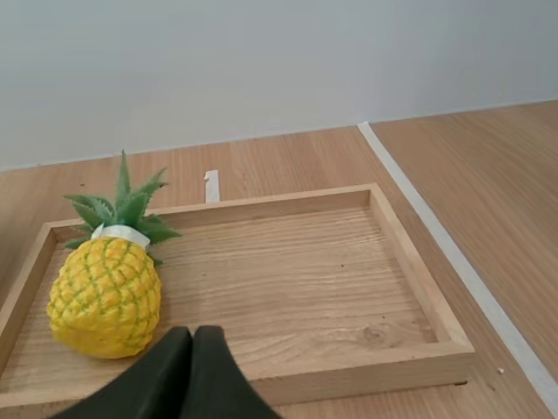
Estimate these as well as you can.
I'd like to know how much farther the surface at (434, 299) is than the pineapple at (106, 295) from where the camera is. 3.6 cm
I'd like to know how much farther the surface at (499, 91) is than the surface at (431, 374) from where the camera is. 27.2 cm
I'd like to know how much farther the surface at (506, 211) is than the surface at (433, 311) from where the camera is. 10.4 cm
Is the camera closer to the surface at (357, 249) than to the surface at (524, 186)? yes
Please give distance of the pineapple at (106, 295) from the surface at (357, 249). 17.3 cm
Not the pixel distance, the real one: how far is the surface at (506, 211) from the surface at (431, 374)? 17.9 cm
